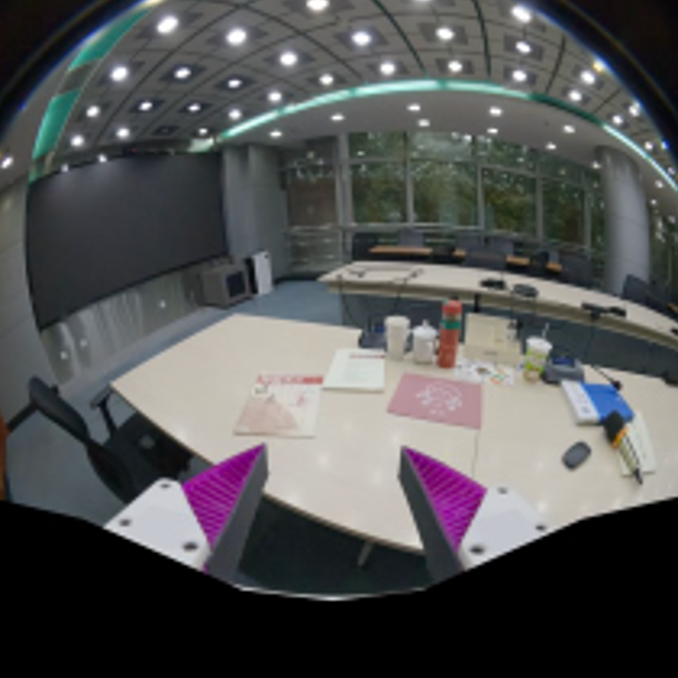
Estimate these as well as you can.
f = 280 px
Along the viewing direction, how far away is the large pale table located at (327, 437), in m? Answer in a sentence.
The camera sees the large pale table located at (327, 437) at a depth of 0.661 meters.
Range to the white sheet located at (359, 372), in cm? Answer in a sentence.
The depth of the white sheet located at (359, 372) is 90.6 centimeters.
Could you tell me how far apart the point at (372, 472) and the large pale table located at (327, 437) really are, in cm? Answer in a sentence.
The Euclidean distance from the point at (372, 472) to the large pale table located at (327, 437) measures 15.6 centimeters.
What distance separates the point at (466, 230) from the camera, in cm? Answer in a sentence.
The distance from the camera to the point at (466, 230) is 468.6 centimeters.
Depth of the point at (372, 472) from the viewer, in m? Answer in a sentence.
From the lens, the point at (372, 472) is about 0.548 meters away.
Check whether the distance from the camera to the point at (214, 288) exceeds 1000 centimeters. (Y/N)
N
